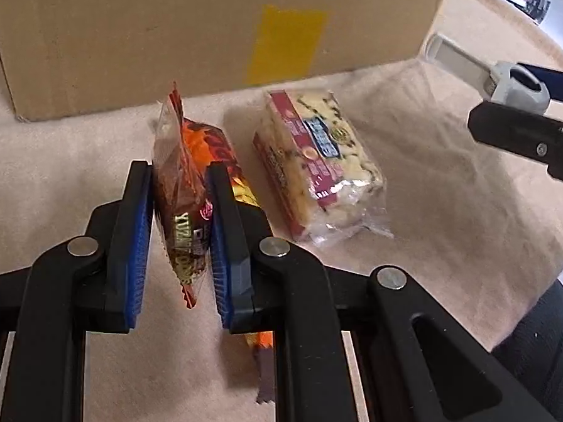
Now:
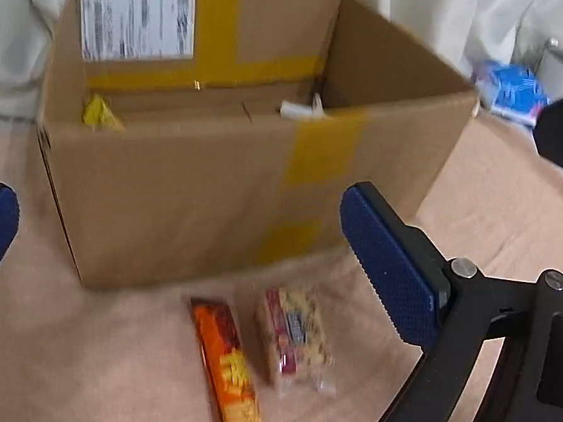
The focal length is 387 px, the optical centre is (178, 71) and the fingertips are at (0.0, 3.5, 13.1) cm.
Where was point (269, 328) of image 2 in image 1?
[284, 139]
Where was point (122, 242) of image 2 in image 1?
[68, 9]
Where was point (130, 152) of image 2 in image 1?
out of view
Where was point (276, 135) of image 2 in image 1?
out of view
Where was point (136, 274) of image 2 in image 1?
[89, 89]
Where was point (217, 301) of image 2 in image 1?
[203, 123]
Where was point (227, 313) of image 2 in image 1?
[219, 135]
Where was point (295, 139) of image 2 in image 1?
out of view
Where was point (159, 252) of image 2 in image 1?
[120, 43]
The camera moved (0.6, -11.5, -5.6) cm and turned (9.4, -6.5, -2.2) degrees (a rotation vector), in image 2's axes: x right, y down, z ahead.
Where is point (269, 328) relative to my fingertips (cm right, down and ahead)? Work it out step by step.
Match in image 1: (284, 139)
Lens distortion: too large to triangulate
Depth by eye: about 21.7 cm
Right of the camera: about 6.2 cm
Down from the camera: about 17.6 cm
Offset = (right, down, depth) - fingertips = (6.2, 17.6, 21.7) - (0.0, 3.5, 13.1) = (6.2, 14.1, 8.6) cm
Between the fingers? no
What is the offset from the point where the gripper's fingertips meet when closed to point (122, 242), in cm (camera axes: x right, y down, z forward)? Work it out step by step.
Match in image 1: (68, 9)
Lens distortion: too large to triangulate
Depth by eye: about 24.1 cm
Right of the camera: about -3.8 cm
Down from the camera: about 11.5 cm
Offset = (right, down, depth) - fingertips = (-3.8, 11.5, 24.1) - (0.0, 3.5, 13.1) = (-3.8, 8.0, 11.0) cm
Between the fingers? no
